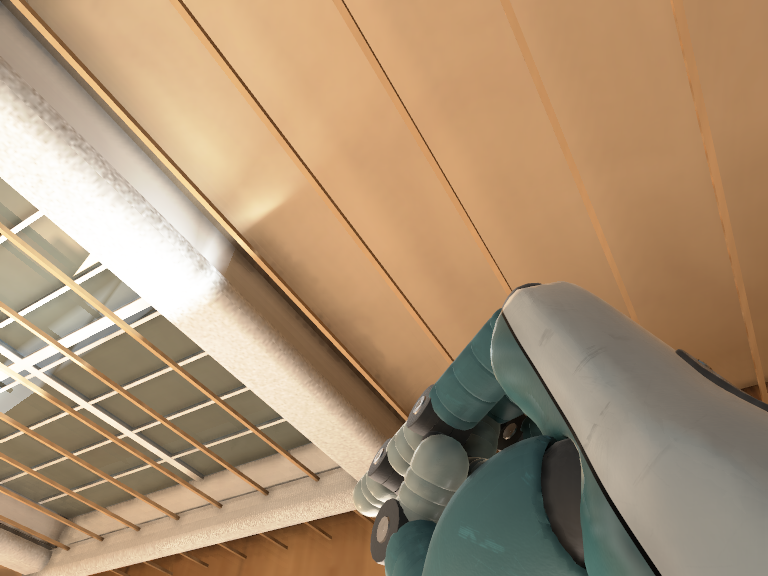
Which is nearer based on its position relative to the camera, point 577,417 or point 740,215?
point 577,417

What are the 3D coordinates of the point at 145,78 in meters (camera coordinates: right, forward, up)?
(-0.403, 0.895, 0.354)

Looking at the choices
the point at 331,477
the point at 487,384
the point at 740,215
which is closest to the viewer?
the point at 487,384

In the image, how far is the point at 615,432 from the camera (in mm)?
84

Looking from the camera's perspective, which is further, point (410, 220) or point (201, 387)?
point (201, 387)

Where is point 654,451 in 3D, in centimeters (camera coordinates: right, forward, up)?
(3.9, 7.7, -2.4)

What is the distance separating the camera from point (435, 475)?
0.14 metres

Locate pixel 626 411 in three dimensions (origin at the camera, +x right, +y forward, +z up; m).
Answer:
(0.039, 0.085, -0.020)

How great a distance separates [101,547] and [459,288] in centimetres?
152.8

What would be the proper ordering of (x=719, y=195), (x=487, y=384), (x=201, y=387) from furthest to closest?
(x=201, y=387) > (x=719, y=195) > (x=487, y=384)

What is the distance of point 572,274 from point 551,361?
108.5 cm

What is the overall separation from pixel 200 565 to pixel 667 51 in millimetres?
2138

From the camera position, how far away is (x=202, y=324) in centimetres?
99.5

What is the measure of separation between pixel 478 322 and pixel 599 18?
66.2 centimetres

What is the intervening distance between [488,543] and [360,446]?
47.15 inches

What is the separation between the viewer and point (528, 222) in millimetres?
1047

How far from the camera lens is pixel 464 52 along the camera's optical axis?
0.84m

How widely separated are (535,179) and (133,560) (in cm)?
167.6

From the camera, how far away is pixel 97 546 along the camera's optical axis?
5.849 ft

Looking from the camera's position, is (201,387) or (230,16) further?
(201,387)

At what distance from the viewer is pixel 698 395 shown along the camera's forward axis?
8.5 centimetres

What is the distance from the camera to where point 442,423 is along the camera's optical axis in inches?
6.15

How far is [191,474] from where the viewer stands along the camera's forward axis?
1.74m
